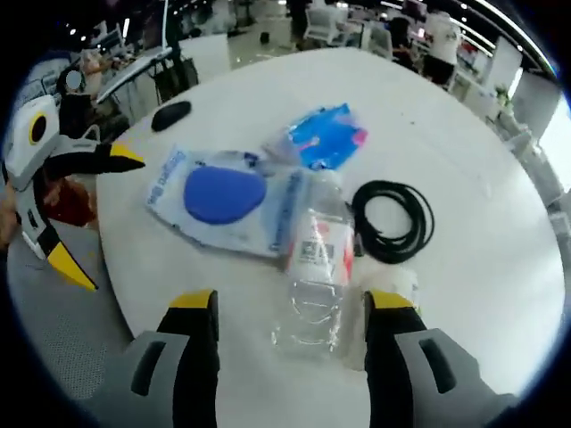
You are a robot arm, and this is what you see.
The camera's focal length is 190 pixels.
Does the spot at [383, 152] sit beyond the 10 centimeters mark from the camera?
yes

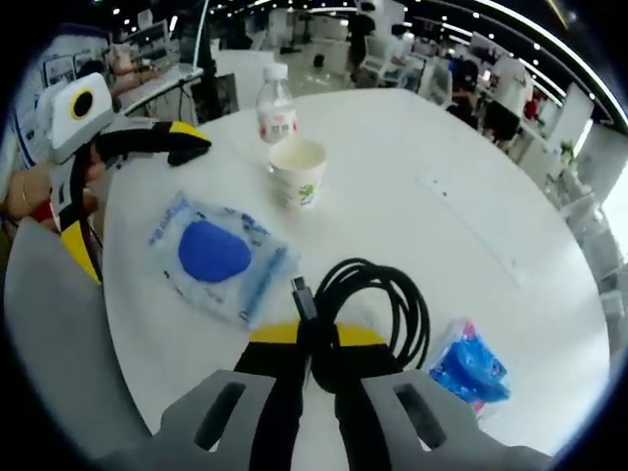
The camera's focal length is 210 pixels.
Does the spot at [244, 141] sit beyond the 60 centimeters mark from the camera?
no

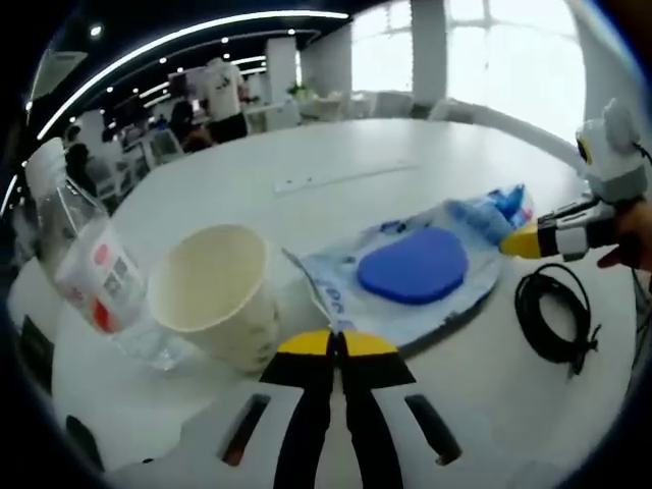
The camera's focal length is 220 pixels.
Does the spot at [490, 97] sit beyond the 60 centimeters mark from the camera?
yes

